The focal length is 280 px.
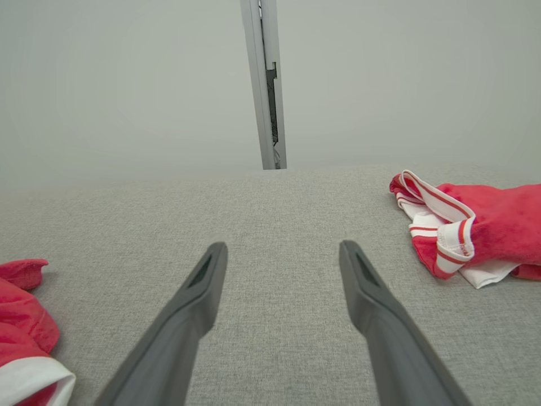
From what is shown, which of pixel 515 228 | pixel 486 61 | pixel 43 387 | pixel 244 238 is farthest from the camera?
pixel 486 61

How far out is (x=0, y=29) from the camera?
2.037ft

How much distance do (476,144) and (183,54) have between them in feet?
2.426

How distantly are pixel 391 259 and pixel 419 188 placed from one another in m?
0.086

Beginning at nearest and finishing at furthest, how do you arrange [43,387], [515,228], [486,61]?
[43,387], [515,228], [486,61]

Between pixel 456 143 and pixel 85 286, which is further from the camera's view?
pixel 456 143

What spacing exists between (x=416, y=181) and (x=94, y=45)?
2.426 ft

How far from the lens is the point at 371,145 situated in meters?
0.704

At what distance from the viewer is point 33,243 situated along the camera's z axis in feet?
1.070

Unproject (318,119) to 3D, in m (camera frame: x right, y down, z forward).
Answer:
(0.119, -0.208, 0.686)

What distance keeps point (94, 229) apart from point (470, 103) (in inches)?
30.78

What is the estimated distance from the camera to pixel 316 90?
0.652 m

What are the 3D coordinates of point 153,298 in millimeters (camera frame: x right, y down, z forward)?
(-95, 77, 228)

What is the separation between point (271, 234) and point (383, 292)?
8.10 inches

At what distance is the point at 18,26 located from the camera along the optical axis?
0.616m

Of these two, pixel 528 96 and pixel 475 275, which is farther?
pixel 528 96

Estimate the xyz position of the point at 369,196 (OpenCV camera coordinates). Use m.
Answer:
(0.119, -0.008, 0.332)

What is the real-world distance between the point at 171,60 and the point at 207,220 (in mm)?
500

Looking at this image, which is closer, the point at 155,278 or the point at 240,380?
the point at 240,380

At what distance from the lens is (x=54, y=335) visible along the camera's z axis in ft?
0.650

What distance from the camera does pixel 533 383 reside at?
0.481 feet

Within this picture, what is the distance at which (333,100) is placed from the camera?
25.90 inches

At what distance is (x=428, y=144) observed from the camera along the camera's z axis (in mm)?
684
